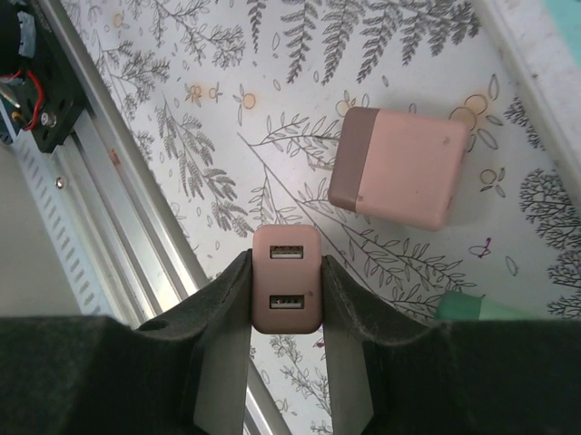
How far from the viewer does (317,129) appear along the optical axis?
0.576 ft

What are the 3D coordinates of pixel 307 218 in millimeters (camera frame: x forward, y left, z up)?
(181, -8, -1)

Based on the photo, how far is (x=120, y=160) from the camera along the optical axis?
0.260 meters

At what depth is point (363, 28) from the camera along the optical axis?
16.1 centimetres

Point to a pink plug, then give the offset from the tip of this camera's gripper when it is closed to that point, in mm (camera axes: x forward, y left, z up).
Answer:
[286, 292], offset (-21, 0, -8)

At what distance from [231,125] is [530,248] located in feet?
0.512

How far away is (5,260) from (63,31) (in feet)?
0.791

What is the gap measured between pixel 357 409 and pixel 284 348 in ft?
0.433

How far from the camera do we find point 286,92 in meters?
0.183

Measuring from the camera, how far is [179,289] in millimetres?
236

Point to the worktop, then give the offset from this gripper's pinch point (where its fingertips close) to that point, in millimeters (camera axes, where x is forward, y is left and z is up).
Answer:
[272,118], offset (39, 9, 71)

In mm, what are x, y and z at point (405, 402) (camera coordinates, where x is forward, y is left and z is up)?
(47, -15, -25)

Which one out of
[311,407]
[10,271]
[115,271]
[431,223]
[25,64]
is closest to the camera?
[431,223]

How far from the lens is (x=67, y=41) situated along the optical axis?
0.283m

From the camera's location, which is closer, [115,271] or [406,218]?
[406,218]

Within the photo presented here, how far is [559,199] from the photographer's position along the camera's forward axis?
0.127 metres

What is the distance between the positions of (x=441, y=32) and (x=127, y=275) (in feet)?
0.814

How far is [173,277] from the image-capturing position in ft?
0.778

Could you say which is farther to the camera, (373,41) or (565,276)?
(373,41)
